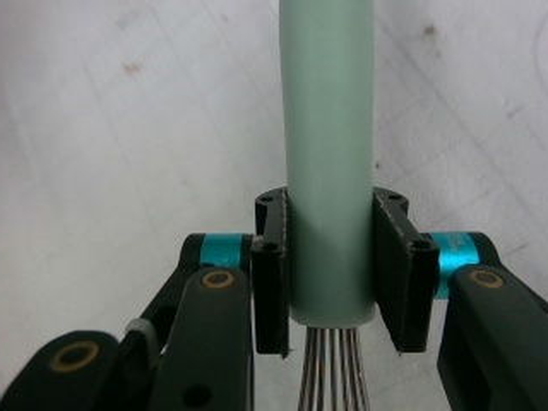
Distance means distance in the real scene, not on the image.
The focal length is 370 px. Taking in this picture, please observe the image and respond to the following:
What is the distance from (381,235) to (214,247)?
0.127ft

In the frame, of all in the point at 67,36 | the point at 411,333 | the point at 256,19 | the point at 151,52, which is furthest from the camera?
the point at 67,36

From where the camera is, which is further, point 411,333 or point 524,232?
point 524,232

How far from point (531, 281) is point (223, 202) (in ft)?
0.370

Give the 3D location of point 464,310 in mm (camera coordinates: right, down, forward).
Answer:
(33, 18, 63)

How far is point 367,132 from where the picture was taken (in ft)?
0.291

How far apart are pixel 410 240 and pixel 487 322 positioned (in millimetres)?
21

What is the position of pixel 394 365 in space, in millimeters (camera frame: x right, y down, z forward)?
(41, 54, 123)

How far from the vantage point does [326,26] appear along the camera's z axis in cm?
8.4

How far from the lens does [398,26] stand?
13.6 centimetres

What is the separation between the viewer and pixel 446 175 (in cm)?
12.4

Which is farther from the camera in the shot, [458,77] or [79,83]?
[79,83]

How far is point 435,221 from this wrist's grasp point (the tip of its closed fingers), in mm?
43

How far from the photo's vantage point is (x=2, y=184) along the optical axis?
212mm

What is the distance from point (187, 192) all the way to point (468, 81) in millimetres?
117

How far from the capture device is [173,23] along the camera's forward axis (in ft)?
0.584

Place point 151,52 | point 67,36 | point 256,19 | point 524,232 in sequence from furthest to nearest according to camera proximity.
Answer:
point 67,36, point 151,52, point 256,19, point 524,232

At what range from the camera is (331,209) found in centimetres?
8.8

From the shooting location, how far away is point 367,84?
88 mm

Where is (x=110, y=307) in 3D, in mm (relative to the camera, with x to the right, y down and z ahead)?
(-75, 47, 173)

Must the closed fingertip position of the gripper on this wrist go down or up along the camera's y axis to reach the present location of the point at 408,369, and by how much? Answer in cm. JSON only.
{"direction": "down", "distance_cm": 4.8}

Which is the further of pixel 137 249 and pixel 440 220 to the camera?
pixel 137 249

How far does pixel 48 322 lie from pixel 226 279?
0.532ft

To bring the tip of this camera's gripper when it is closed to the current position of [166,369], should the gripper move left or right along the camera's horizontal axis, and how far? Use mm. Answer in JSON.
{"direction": "left", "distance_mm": 27}

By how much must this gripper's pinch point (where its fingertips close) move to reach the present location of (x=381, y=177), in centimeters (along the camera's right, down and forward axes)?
(2.5, -1.6, 2.0)

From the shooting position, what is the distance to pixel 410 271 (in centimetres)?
7.1

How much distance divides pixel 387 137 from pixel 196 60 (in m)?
0.095
